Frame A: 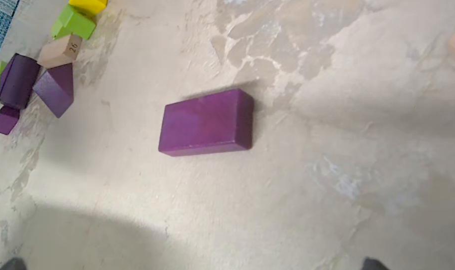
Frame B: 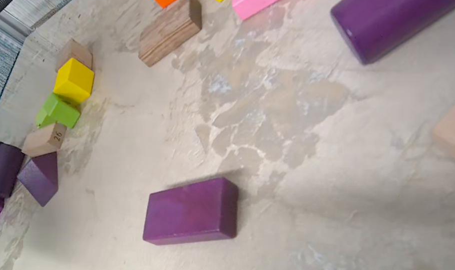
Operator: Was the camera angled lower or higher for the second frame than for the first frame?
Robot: higher
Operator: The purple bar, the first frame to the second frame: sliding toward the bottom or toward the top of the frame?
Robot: toward the bottom
